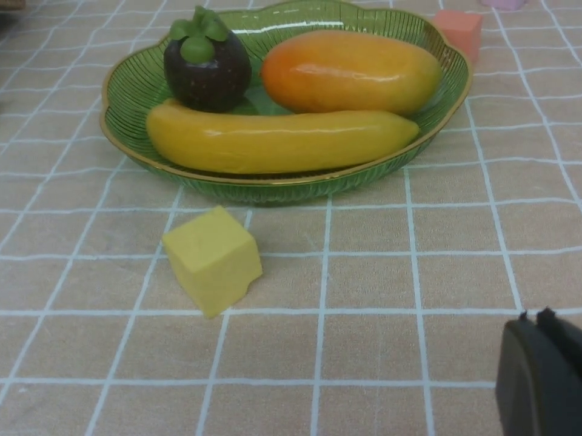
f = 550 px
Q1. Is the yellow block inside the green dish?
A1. No, the yellow block is on the tablecloth in front of the dish.

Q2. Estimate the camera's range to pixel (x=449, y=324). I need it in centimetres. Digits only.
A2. 25.9

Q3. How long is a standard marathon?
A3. About 42.2 kilometres

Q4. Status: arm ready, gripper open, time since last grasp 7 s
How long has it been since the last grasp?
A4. It has been 7 seconds since the last grasp.

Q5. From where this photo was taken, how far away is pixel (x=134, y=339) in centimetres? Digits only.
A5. 27.5

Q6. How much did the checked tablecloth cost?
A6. Can't tell from the photo

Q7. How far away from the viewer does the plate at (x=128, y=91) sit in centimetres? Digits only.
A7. 40.3

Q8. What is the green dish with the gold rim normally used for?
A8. Holding or serving food

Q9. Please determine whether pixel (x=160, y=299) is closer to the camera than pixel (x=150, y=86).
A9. yep

